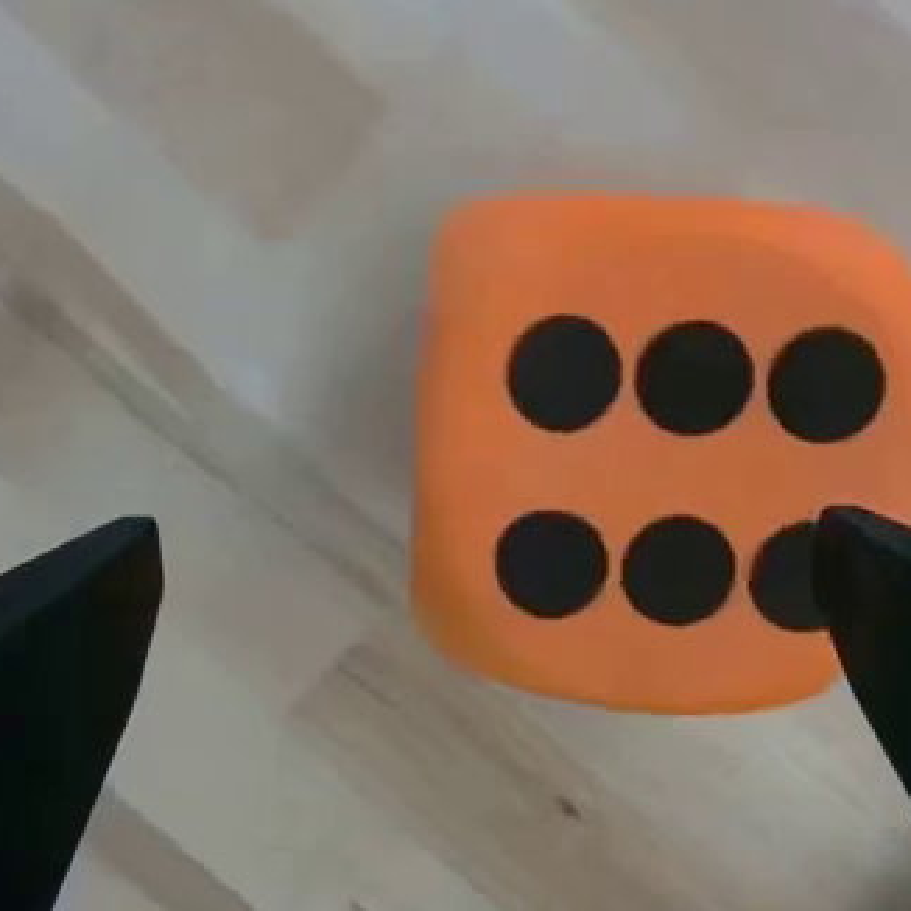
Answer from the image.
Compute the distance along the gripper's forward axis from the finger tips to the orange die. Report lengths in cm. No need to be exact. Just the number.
3
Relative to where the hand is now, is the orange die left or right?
right
